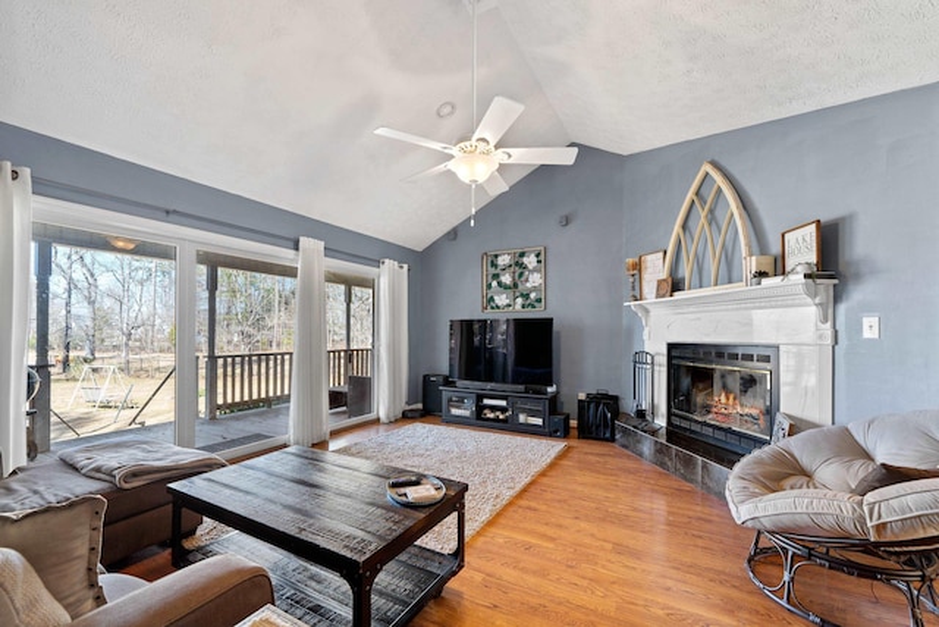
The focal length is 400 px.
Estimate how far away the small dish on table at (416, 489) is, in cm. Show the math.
Endpoints: (386, 492), (446, 491)
Physical size ≈ 26.6 cm
Size in pixels = sqrt((446 - 386)^2 + (492 - 491)^2) = 60 px
Distance = focal length * physical size / size in pixels = 400 * 26.6 / 60 = 177.3 cm
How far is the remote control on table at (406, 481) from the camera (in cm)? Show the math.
Endpoints: (387, 484), (422, 479)
Physical size ≈ 16.4 cm
Size in pixels = sqrt((422 - 387)^2 + (484 - 479)^2) = 35 px
Distance = focal length * physical size / size in pixels = 400 * 16.4 / 35 = 187.4 cm
